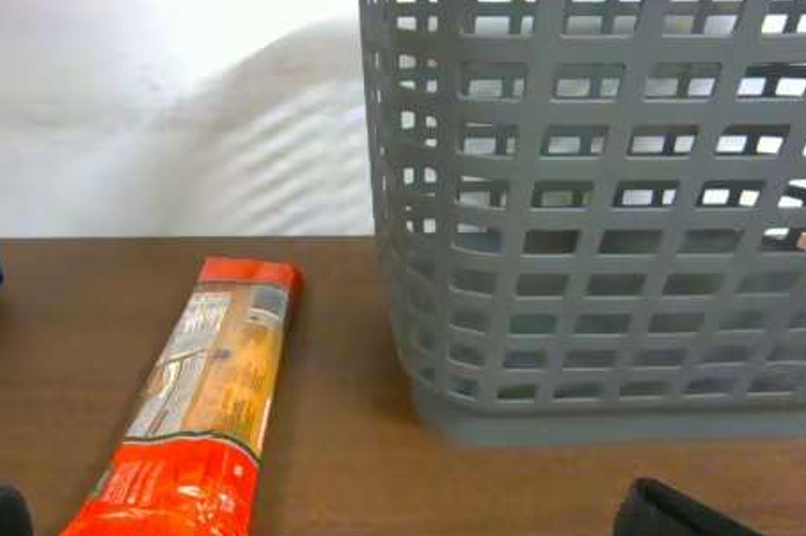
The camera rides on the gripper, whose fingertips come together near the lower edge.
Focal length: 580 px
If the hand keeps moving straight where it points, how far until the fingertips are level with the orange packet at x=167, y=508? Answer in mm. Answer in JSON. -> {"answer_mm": 127}
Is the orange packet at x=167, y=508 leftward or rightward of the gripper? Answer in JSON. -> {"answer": "left"}
